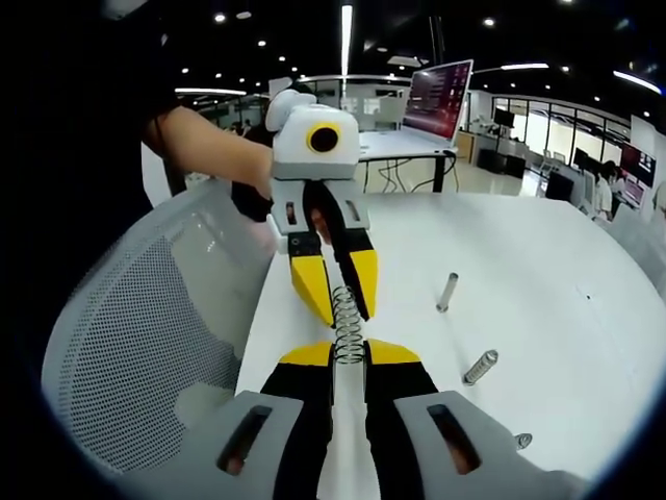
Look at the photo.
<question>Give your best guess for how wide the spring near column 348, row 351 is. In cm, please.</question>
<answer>Roughly 1.6 centimeters.</answer>
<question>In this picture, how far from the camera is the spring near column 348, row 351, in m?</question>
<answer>Roughly 0.117 meters.</answer>
